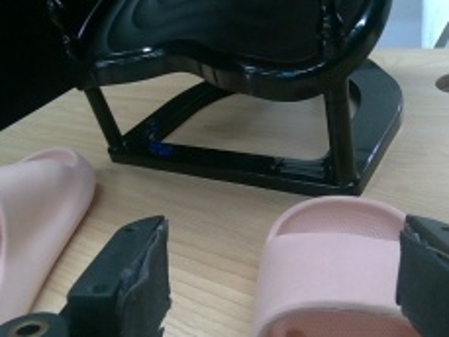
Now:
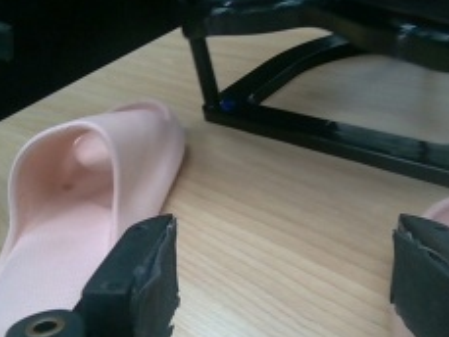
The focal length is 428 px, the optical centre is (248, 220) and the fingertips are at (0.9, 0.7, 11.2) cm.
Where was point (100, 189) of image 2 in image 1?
out of view
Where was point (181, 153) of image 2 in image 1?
[90, 194]
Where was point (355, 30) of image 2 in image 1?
[215, 73]
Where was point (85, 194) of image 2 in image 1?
out of view
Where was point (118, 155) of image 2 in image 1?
[5, 206]
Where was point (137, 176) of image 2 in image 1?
[31, 223]
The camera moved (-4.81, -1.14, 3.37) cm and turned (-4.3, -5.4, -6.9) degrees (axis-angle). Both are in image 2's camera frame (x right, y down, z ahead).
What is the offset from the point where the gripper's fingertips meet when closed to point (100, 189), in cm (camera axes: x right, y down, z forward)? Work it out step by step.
In image 1: out of view, so can't triangulate
Depth ≈ 31.6 cm
Right of the camera = (x - centre x) * depth / focal length = (100 - 248) * 31.6 / 428 = -10.9 cm
Down from the camera = (y - centre y) * depth / focal length = (189 - 220) * 31.6 / 428 = -2.3 cm
From the fingertips = (right, down, depth) - fingertips = (-10.9, -2.3, 31.6) - (0.9, 0.7, 11.2) = (-11.8, -3.0, 20.4) cm
Between the fingers? no
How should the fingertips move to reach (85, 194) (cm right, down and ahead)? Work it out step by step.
In image 1: out of view, so can't triangulate
Depth ≈ 31.2 cm
Right of the camera = (x - centre x) * depth / focal length = (85 - 248) * 31.2 / 428 = -11.9 cm
Down from the camera = (y - centre y) * depth / focal length = (194 - 220) * 31.2 / 428 = -1.9 cm
From the fingertips = (right, down, depth) - fingertips = (-11.9, -1.9, 31.2) - (0.9, 0.7, 11.2) = (-12.8, -2.6, 20.0) cm
Between the fingers? no
